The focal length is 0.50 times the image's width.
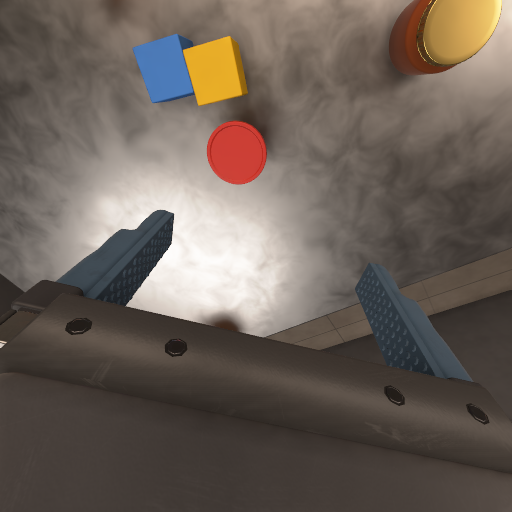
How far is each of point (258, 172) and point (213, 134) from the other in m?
0.088

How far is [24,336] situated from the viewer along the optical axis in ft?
0.169

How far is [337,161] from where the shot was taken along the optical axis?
45.8cm

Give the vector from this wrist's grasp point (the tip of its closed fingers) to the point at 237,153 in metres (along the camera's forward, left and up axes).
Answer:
(0.263, 0.037, 0.158)

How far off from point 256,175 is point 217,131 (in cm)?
8.7

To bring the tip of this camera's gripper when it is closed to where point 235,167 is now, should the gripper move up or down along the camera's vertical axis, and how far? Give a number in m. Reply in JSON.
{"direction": "up", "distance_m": 0.140}

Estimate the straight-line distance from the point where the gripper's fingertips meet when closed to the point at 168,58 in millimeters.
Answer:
346

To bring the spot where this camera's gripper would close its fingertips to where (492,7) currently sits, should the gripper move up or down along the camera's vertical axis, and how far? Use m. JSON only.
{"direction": "up", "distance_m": 0.250}

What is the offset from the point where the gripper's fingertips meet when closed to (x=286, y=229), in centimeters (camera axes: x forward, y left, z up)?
(38.4, -5.4, 5.2)

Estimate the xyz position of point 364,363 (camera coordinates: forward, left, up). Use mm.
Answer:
(67, -27, -27)

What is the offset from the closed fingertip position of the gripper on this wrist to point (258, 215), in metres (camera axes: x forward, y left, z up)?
(0.373, 0.003, 0.078)

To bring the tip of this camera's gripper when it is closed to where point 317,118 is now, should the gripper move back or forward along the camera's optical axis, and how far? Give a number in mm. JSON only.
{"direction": "forward", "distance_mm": 274}

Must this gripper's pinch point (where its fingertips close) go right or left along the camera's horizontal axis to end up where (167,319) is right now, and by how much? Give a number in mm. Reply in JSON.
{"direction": "left", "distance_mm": 29}

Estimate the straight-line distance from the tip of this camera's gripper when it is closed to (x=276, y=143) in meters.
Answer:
0.355

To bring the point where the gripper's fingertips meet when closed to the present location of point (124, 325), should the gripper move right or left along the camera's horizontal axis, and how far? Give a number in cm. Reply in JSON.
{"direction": "left", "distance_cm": 3.7}

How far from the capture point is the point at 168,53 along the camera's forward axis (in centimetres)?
34.6

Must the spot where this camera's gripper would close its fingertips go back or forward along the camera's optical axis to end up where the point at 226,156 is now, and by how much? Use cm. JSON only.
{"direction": "forward", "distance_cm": 26.7}

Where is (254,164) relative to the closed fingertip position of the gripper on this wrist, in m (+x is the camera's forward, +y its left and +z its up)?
(0.270, 0.010, 0.143)

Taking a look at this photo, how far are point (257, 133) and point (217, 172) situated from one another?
8.8cm

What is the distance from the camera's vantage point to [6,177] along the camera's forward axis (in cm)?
53.5
